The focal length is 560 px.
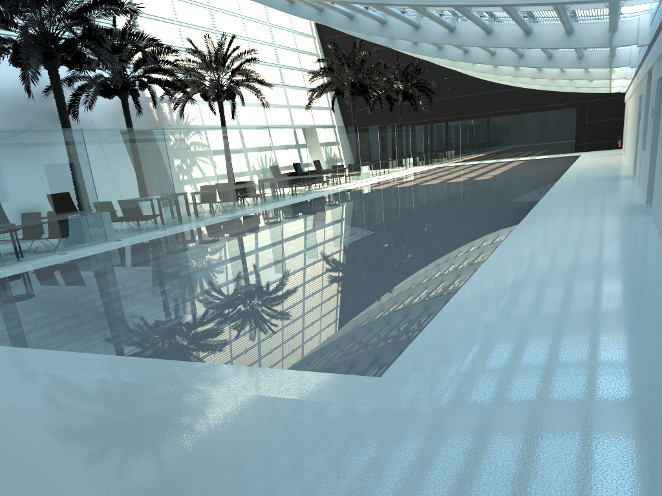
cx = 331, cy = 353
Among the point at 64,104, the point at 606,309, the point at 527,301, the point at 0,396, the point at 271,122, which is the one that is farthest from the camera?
the point at 271,122

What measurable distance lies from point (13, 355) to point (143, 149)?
35.6 ft

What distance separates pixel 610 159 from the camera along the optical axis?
25758mm

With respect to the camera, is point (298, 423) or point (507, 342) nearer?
point (298, 423)

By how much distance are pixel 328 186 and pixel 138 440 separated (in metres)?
22.9

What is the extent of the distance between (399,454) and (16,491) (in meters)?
2.11

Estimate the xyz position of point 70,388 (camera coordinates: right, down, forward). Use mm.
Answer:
(-2095, 287, 4526)

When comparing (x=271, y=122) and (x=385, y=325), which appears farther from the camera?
(x=271, y=122)

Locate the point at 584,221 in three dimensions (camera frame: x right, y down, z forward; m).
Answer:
(4.45, -2.30, 9.89)

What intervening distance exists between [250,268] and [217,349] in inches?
154

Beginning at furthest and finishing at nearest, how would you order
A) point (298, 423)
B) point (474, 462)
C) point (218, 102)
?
1. point (218, 102)
2. point (298, 423)
3. point (474, 462)

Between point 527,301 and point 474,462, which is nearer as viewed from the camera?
point 474,462

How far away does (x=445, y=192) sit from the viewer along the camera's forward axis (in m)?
18.5

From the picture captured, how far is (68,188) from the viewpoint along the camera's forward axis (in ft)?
42.3

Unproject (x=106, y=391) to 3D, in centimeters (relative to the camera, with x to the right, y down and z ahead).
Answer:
(-175, 30, 438)

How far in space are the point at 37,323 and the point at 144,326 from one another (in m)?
1.61

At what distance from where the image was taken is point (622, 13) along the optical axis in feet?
42.9

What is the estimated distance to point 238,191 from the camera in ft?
62.0

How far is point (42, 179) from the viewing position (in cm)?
1230

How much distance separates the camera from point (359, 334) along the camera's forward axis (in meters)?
5.26

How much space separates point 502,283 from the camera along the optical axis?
644 cm

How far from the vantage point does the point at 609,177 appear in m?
17.3

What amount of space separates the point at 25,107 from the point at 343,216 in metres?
12.4
